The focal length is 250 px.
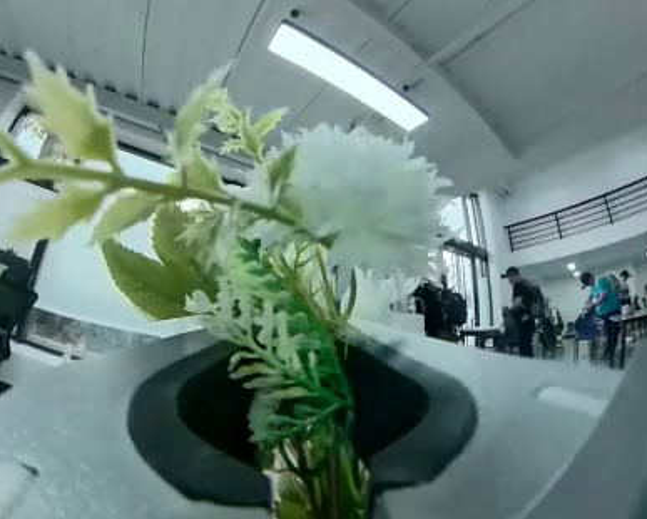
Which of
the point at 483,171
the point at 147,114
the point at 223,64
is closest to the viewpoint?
the point at 223,64

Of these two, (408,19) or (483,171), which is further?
(483,171)

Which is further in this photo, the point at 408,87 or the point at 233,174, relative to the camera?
the point at 233,174

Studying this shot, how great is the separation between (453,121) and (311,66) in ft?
4.994

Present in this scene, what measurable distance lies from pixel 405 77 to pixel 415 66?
321 mm

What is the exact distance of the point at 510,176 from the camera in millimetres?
2248

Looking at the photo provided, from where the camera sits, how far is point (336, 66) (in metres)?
1.129

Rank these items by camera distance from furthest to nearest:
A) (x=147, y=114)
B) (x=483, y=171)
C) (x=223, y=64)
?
(x=483, y=171)
(x=147, y=114)
(x=223, y=64)

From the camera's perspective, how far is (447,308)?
3199 mm

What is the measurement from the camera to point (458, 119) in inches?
75.55

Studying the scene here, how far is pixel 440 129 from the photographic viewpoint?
82.07 inches

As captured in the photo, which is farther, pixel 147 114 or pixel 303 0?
pixel 147 114

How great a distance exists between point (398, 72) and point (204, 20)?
145.6 cm

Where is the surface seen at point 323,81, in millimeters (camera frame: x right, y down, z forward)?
(22, -1362, 1632)

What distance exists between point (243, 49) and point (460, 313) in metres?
3.654

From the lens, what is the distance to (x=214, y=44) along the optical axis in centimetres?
127.5

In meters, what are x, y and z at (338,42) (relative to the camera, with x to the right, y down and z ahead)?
(0.133, -1.423, 1.289)

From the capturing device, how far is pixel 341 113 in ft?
6.491

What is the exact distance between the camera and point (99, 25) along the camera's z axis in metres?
0.934

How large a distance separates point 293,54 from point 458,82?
1.336 meters

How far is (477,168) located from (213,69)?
9.295ft

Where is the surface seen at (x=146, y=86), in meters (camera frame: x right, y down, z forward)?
(-1.627, -1.504, 1.611)

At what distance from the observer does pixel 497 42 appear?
3.728 ft
